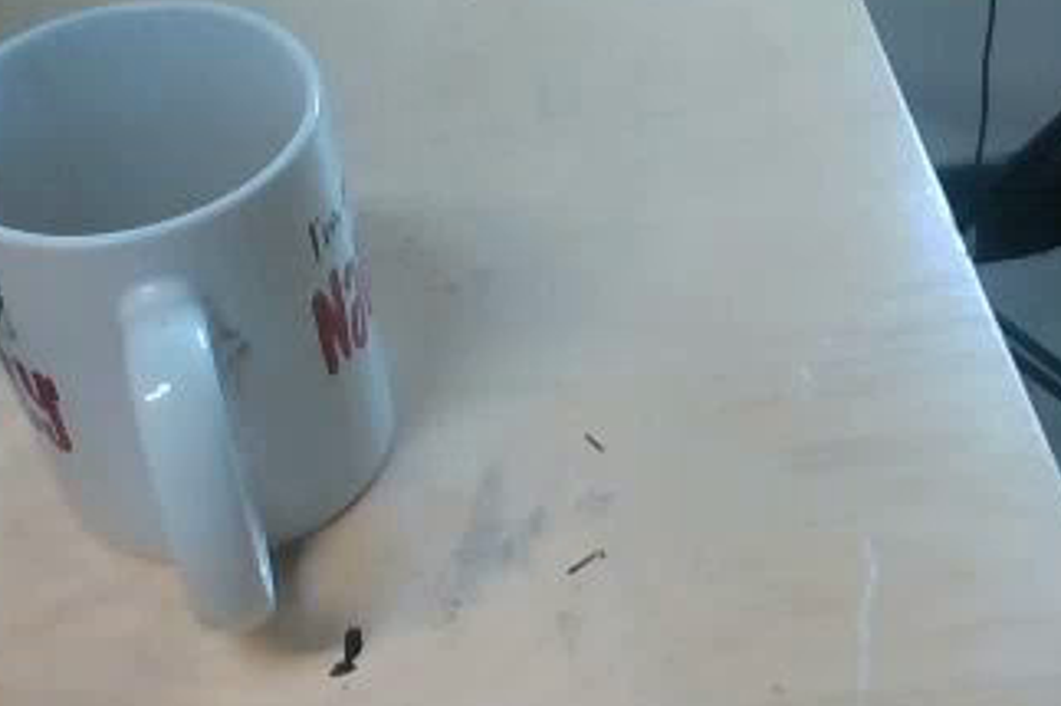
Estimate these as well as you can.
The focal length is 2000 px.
width of the white mug at pixel <133, 165>, in cm? Format: JSON Answer: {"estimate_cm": 7.8}
How much does the white mug at pixel <133, 165> measure along its longest side, in cm? Format: JSON Answer: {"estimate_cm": 12.2}
